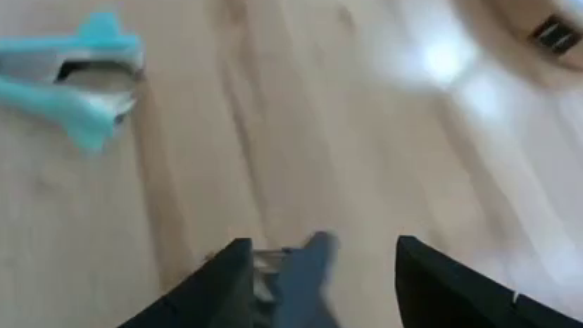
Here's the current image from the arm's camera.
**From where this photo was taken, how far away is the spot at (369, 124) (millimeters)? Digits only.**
232

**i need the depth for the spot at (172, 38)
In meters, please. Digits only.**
0.211

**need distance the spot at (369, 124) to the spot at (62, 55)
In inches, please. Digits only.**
5.5

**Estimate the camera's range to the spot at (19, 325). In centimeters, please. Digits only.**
13.5

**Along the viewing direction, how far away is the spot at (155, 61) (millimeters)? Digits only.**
201

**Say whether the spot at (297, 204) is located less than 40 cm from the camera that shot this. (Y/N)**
Y

